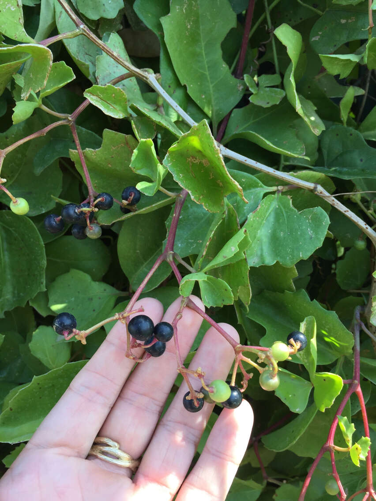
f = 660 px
nearer item, the berry cluster at (151, 334) vs the gold ring at (112, 453)	berry cluster
the spot at pixel (182, 36)–the berry cluster at (151, 334) distance (millimetres)	135
the green leaf at (290, 81) depth from viewpoint (millimetres)	281
the spot at pixel (222, 115) depth value (millimetres)	309
the spot at pixel (340, 349) distance to camera (millimetres)	293
